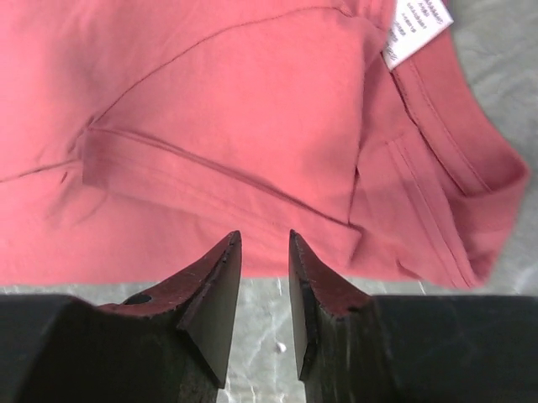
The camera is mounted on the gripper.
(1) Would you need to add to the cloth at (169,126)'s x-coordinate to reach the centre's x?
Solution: Yes
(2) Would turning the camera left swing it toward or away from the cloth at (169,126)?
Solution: Toward
